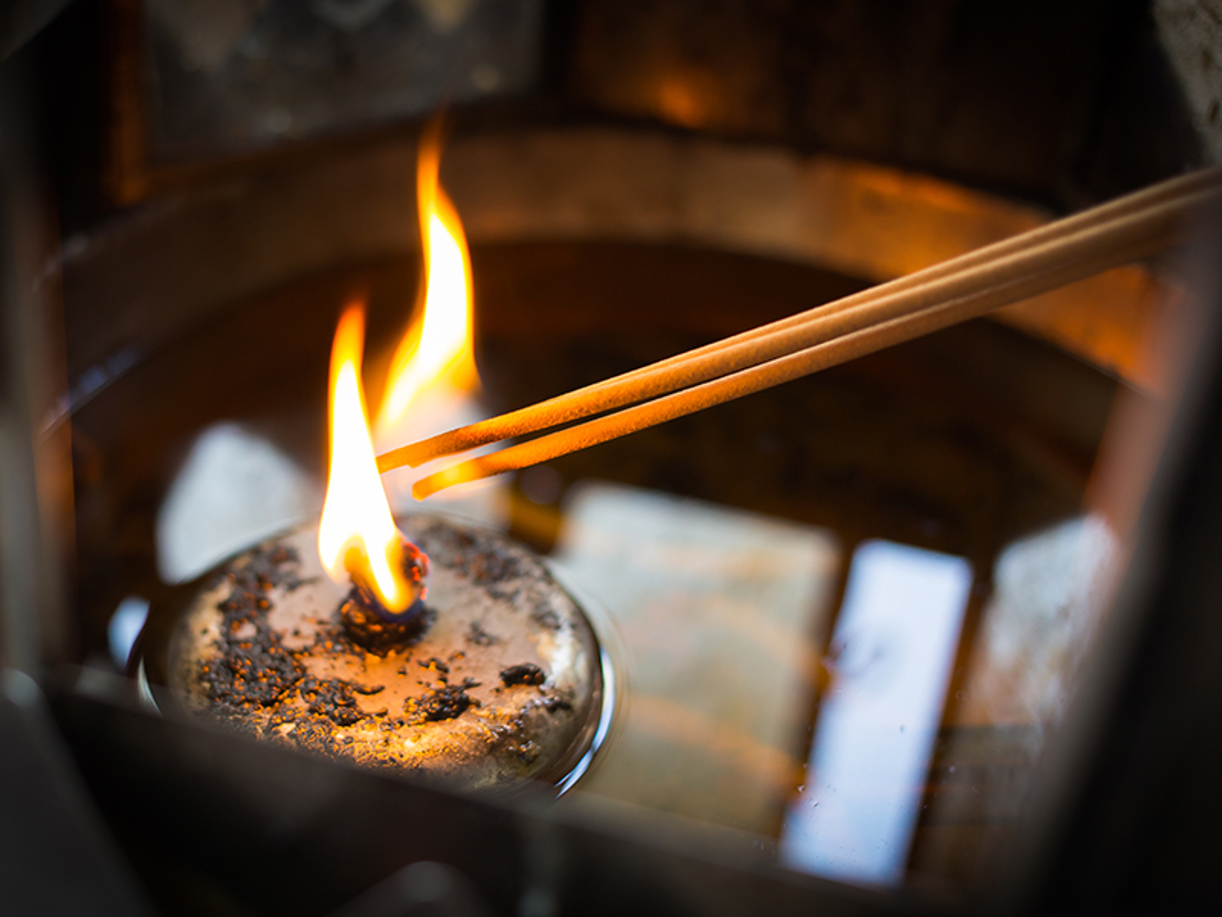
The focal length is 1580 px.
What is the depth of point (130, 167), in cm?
32.9
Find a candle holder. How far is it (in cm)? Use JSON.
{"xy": [400, 680], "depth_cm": 24.7}
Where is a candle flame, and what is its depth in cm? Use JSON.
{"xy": [358, 482], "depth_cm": 25.0}
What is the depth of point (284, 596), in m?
0.265
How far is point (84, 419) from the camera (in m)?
0.314
